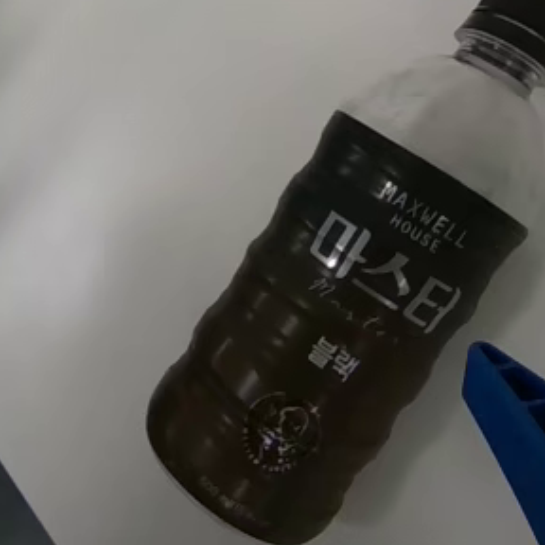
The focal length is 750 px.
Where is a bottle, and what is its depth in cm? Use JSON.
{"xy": [402, 218], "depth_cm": 20.5}
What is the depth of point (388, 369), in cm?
21.1
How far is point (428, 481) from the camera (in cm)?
24.1
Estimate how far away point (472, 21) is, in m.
0.23
